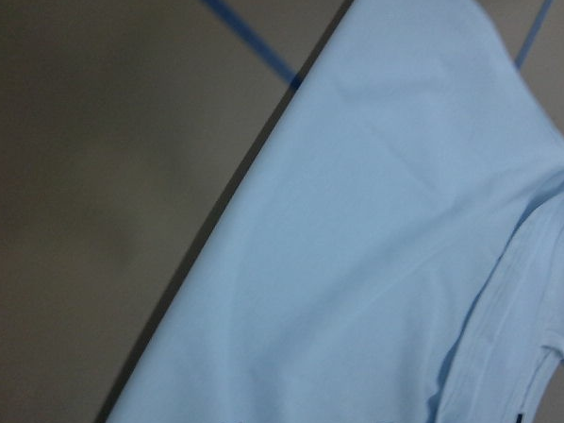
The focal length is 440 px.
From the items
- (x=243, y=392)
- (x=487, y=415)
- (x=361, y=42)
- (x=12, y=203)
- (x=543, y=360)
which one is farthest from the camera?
(x=543, y=360)

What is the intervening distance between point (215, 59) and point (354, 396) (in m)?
0.221

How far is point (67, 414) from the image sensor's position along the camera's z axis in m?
0.200

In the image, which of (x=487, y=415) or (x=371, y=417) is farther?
(x=487, y=415)

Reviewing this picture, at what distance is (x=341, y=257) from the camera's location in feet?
0.901

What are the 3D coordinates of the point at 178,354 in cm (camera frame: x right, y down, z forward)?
(-5.3, 7.3, 22.4)

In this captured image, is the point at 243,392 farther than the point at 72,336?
Yes

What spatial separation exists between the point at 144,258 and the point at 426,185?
0.650 feet

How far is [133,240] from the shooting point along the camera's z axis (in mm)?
213

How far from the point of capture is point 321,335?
0.267 meters

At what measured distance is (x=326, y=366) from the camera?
0.271 meters

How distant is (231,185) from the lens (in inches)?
9.35

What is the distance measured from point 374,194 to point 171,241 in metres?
0.136

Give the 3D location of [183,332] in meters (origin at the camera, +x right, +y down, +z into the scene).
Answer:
(-0.051, 0.062, 0.226)

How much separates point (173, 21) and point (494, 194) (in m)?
0.269

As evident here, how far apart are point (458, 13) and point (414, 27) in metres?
0.049

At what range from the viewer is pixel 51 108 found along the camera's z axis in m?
0.194

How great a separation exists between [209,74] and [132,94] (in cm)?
4.2

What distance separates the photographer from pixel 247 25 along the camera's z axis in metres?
0.240

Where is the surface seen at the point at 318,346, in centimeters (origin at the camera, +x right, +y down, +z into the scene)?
(2.2, 8.2, 26.6)

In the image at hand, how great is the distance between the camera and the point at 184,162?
8.83 inches

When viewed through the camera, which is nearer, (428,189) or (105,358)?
(105,358)

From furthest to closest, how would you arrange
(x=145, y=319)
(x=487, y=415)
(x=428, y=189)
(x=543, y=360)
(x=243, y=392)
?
(x=543, y=360), (x=487, y=415), (x=428, y=189), (x=243, y=392), (x=145, y=319)
